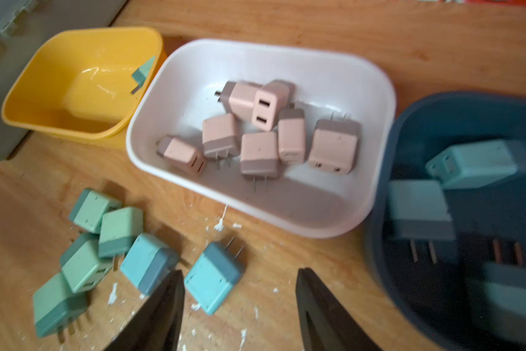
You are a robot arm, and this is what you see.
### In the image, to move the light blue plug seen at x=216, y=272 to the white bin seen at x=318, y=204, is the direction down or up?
up

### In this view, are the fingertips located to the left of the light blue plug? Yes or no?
no

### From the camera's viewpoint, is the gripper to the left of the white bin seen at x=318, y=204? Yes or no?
yes

